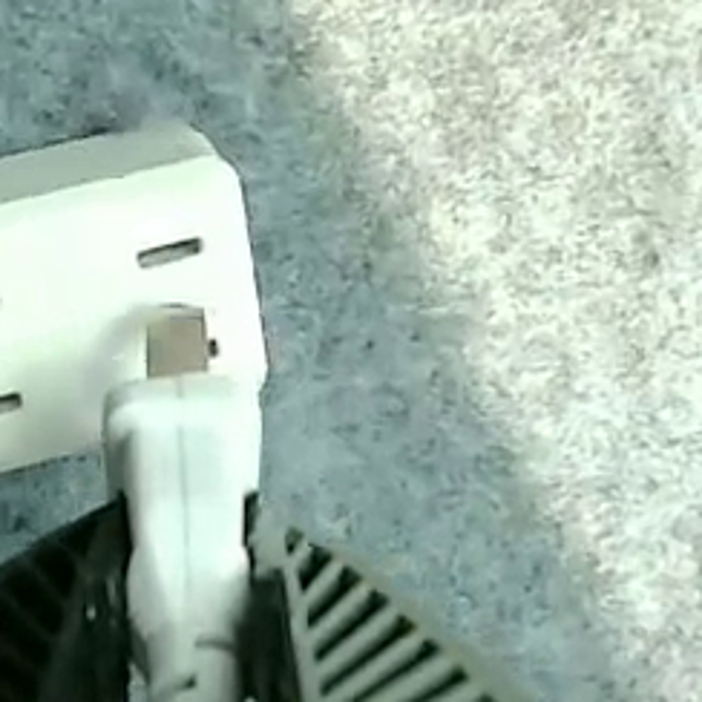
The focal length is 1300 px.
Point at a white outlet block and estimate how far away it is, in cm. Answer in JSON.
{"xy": [4, 349], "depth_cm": 13.6}
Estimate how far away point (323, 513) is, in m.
0.178
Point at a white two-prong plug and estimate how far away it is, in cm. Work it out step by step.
Location: (182, 464)
Endpoints: (128, 579), (248, 579)
Apparent span = 248 - 128 = 120 px
Physical span ≈ 1.1 cm
Depth = focal length · physical span / apparent span = 1300 · 1.1 / 120 = 11.9 cm
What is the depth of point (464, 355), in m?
0.173
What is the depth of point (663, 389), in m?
0.183
